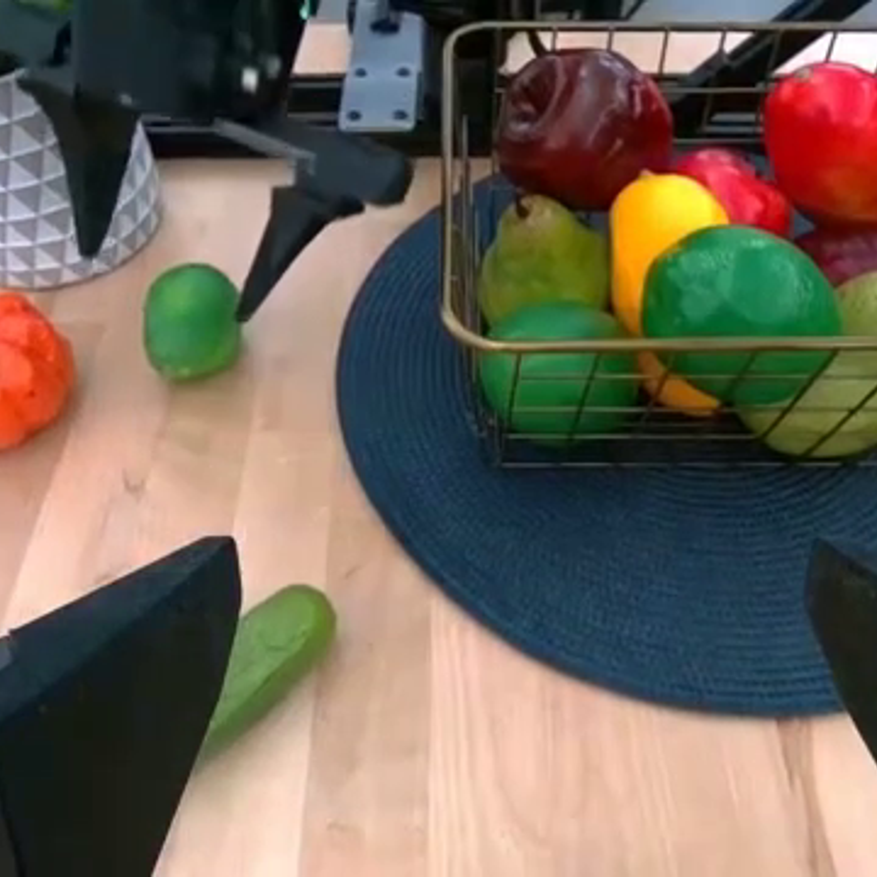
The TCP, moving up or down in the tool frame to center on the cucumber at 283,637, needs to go 118 mm down.
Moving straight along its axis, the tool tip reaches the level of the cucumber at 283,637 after 164 mm.
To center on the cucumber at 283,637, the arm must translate left.
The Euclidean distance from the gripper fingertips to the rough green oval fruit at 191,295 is 329 mm.
